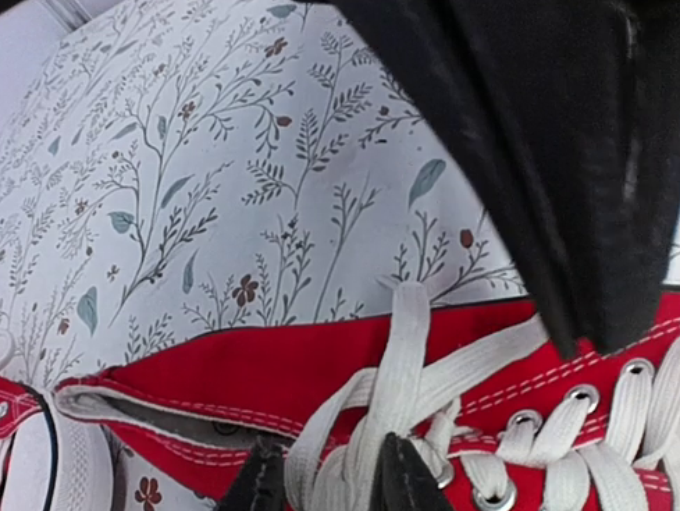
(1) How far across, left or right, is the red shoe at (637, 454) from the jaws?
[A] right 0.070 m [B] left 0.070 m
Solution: [A]
